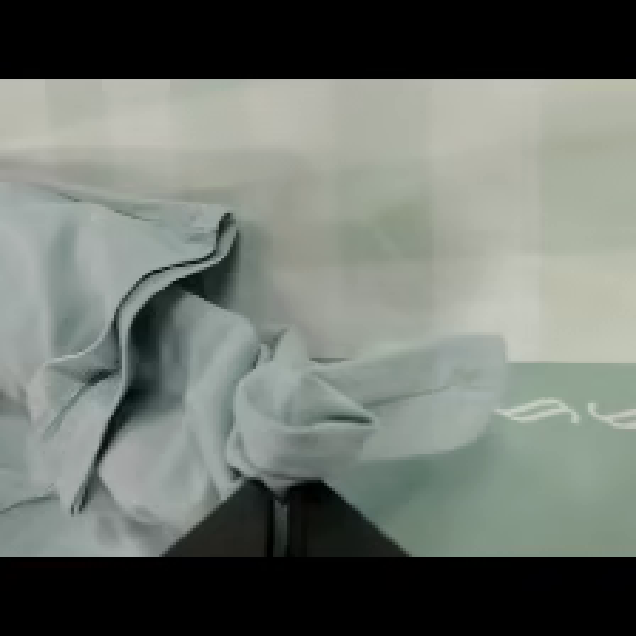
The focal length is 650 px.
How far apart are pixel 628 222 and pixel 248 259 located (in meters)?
0.15

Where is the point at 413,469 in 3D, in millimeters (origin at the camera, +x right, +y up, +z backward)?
(57, -48, -272)

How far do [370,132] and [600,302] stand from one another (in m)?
0.11

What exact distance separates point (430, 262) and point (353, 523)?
13.4cm

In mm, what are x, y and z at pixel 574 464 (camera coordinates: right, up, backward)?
(110, -40, -241)

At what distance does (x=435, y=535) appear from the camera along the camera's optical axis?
0.27 m

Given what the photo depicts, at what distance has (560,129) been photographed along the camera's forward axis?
0.22 metres

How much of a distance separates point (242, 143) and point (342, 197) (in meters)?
0.05

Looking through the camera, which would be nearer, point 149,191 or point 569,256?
point 569,256

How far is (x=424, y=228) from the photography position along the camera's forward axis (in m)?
0.25

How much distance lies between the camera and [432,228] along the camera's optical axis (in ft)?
0.82

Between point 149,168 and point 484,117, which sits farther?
point 149,168

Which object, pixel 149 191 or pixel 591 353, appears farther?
pixel 149 191

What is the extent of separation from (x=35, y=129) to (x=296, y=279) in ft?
0.55

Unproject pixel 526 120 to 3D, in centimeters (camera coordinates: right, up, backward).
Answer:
(8.7, 8.2, -22.7)

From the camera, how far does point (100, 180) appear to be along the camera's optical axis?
0.33 meters

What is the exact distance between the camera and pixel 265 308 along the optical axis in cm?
29.4

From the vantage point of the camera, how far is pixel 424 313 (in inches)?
10.18

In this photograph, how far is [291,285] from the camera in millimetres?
286

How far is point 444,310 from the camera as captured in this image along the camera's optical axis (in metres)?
0.25

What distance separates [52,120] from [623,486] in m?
0.31
